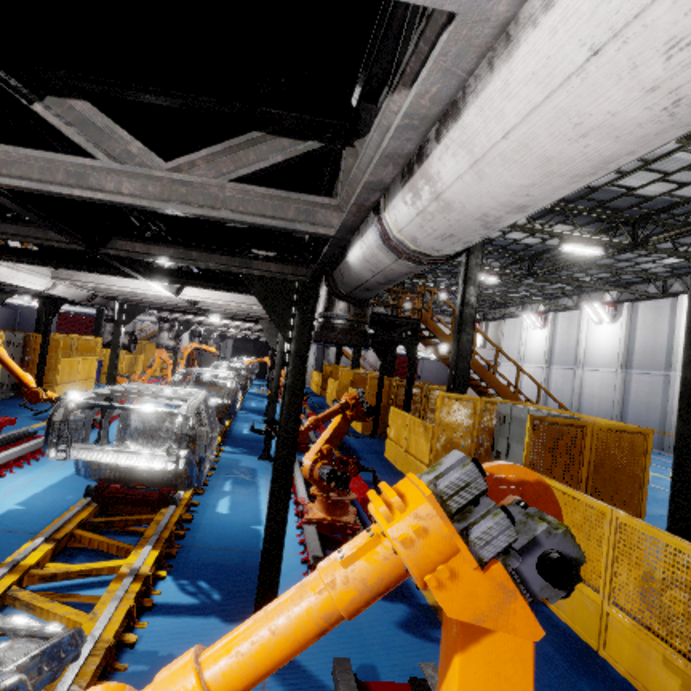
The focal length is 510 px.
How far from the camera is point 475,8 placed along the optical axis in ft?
3.11

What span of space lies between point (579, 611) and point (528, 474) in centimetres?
536

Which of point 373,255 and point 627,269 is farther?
point 627,269

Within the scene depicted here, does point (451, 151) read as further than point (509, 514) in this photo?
Yes

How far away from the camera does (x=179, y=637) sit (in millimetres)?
4717

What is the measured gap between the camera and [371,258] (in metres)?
2.85

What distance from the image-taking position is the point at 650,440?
7.80 metres

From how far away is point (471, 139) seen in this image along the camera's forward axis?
137cm

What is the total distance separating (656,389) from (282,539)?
27990mm

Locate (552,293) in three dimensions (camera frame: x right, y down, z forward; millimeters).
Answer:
(14589, -3730, 36424)

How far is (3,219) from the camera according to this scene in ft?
14.5

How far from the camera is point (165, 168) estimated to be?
2.71 m

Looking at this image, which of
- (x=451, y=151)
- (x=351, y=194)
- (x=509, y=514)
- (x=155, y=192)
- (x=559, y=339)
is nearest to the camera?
(x=509, y=514)

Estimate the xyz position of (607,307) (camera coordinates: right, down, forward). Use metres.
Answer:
(16.07, -2.37, 31.86)

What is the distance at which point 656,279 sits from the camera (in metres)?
28.0

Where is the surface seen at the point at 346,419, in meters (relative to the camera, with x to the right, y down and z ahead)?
(0.00, 1.14, 7.93)

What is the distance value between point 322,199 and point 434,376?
55306 millimetres

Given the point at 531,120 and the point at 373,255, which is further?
the point at 373,255

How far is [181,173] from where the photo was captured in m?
2.76

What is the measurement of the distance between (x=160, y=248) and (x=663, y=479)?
1913cm

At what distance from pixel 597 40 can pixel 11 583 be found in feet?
19.8

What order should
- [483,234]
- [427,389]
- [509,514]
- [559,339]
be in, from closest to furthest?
[509,514] → [483,234] → [427,389] → [559,339]

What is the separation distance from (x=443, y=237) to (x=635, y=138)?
994mm
